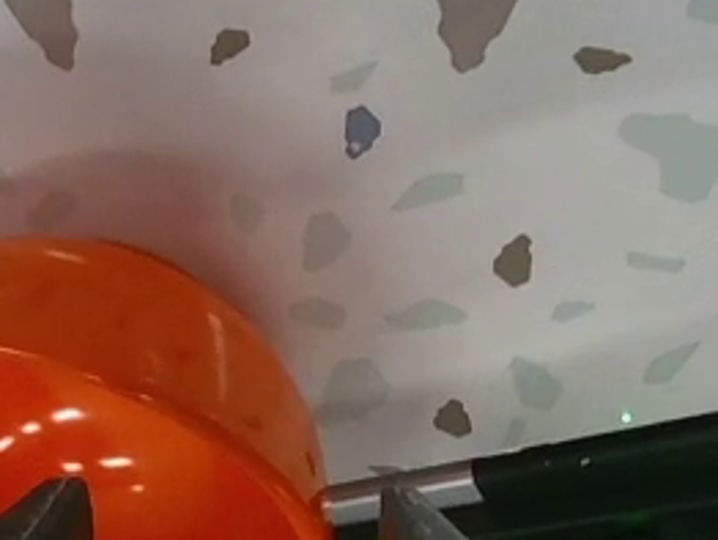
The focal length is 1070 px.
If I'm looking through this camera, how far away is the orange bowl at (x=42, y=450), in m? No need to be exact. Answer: About 0.24 m from the camera.
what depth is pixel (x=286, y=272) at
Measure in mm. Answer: I'd estimate 219 mm.
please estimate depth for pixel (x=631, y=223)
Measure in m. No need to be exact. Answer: Looks like 0.20 m.
